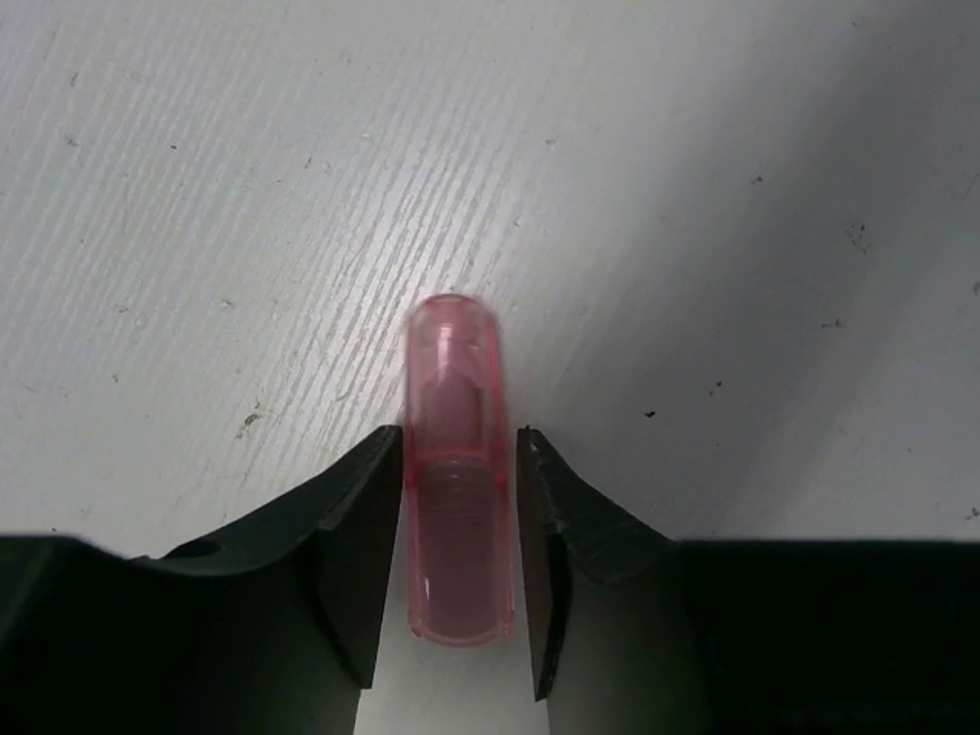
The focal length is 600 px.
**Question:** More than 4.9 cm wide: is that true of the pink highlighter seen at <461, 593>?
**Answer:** No.

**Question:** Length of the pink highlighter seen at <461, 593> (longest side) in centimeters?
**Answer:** Approx. 8.7 cm.

